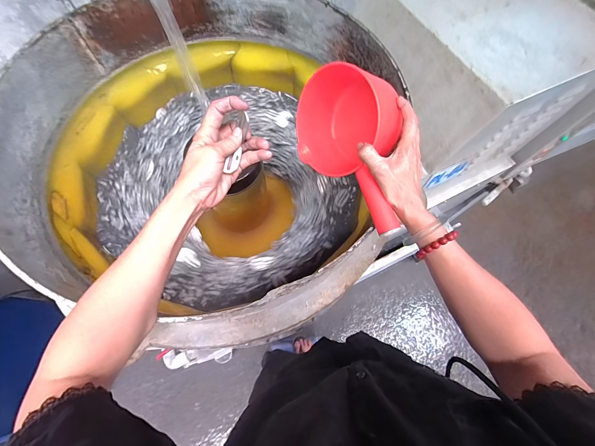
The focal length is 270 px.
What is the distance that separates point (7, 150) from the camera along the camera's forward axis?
46.2 cm

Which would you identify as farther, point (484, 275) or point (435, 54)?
point (435, 54)

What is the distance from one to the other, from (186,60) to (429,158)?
24.27 inches

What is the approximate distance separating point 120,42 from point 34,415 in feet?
2.396

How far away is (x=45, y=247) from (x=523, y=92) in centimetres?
89.1

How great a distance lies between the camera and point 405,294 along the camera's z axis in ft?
5.196

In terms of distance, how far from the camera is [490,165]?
875 mm

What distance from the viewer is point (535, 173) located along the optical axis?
5.830 feet

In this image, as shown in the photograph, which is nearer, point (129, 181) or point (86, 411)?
point (86, 411)

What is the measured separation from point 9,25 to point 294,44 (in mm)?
1219

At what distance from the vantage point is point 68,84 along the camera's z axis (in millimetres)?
575

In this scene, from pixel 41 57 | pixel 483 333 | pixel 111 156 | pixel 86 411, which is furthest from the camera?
pixel 111 156

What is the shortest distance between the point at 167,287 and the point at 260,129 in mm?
506

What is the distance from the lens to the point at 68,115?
591mm

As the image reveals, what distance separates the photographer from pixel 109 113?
2.197ft

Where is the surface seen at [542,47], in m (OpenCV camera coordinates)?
(0.507, -0.363, 0.560)

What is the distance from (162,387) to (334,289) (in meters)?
1.427

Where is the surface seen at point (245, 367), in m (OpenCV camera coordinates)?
(-0.276, 0.768, 1.439)

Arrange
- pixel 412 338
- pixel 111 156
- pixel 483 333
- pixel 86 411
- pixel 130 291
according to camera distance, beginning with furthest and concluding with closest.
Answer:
pixel 412 338
pixel 111 156
pixel 483 333
pixel 130 291
pixel 86 411

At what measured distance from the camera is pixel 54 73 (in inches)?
21.51

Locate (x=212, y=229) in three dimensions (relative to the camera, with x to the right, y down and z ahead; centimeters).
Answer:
(-25.6, 2.1, 81.6)

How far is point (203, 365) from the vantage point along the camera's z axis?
143.8cm

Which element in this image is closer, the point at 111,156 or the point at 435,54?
the point at 435,54
